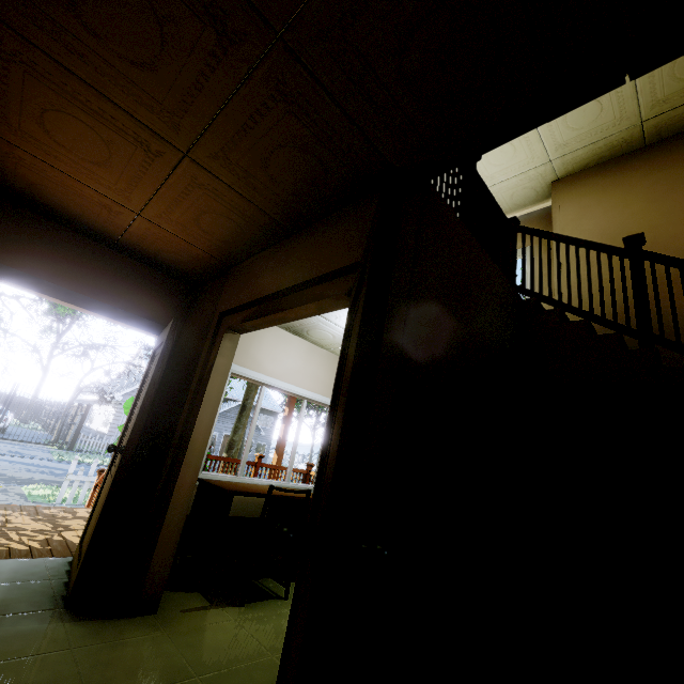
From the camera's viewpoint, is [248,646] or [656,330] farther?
[656,330]

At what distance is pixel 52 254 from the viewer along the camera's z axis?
3.10m

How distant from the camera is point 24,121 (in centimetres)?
210

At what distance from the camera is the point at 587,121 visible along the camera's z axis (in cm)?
436

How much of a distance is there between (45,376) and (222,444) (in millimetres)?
17325

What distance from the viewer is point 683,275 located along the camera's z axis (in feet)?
8.55

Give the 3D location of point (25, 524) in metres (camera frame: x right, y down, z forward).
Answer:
(-3.37, 1.94, 3.64)

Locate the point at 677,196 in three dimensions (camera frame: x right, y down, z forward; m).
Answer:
(3.97, -1.73, 4.05)

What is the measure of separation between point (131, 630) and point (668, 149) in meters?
7.21

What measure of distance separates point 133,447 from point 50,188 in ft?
7.00

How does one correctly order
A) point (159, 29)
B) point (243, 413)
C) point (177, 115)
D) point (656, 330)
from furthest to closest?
point (243, 413) → point (656, 330) → point (177, 115) → point (159, 29)

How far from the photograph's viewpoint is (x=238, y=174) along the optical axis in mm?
2193

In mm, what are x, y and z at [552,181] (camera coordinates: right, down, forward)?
(3229, -2473, 5258)

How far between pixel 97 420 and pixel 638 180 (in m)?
31.0

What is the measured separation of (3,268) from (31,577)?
2441mm

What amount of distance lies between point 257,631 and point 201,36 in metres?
3.49

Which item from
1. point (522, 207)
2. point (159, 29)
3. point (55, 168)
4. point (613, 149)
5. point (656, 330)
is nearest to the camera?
point (159, 29)

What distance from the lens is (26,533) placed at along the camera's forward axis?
3377 millimetres

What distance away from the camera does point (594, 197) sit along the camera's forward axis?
472 cm

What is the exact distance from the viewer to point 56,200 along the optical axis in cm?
284

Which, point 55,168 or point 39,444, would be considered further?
point 39,444

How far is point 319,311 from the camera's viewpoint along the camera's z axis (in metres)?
2.28
